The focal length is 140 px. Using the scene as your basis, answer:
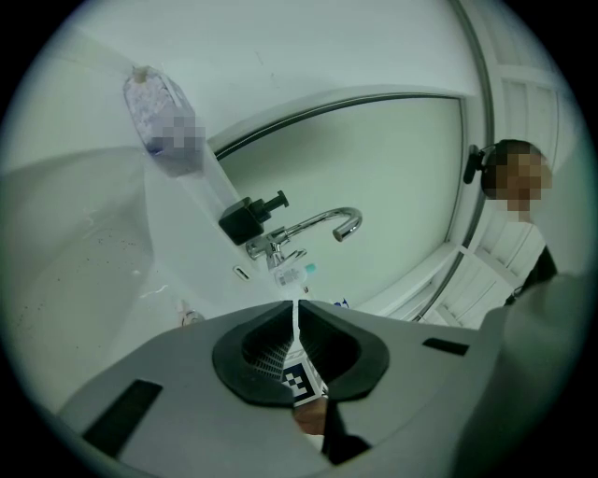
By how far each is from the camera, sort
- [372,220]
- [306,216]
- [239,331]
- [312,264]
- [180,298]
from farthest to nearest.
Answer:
[372,220] > [306,216] > [312,264] > [180,298] > [239,331]

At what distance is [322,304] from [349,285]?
105.9 centimetres

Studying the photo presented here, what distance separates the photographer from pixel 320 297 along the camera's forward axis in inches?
39.12

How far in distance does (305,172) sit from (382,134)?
16.84 inches

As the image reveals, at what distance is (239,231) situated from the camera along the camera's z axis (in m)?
0.27

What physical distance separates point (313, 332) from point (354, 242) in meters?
0.78

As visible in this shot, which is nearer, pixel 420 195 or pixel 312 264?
pixel 312 264

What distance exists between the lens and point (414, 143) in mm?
568

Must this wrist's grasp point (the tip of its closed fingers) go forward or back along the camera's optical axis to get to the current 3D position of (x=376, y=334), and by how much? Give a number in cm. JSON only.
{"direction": "back", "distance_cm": 5.2}

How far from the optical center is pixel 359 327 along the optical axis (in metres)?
0.07

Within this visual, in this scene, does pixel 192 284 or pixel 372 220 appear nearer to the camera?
pixel 192 284

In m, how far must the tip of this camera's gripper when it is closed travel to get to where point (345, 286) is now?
1.02

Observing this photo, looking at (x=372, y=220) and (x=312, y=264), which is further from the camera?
(x=372, y=220)

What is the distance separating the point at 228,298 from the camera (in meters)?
0.31

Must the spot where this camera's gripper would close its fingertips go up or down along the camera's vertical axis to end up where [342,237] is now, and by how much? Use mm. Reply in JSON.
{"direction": "up", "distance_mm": 50}

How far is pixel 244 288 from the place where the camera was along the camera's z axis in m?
0.32

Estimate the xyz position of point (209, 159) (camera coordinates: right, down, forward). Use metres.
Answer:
(-0.185, -0.163, 0.250)

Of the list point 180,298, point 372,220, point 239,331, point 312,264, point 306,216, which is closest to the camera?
point 239,331

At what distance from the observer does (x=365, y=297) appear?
1.23 m

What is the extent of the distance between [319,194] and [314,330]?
56.8cm

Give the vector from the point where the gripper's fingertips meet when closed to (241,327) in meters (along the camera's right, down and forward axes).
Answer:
(-0.039, -0.002, -0.042)

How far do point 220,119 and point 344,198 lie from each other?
561mm

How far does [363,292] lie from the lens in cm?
116.4

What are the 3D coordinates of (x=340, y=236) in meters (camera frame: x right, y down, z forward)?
(0.067, 0.001, 0.213)

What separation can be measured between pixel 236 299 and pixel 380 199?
0.80 meters

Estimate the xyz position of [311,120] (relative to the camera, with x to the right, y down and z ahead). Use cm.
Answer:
(5.3, -42.2, 43.3)

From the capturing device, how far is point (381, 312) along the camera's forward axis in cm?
117.3
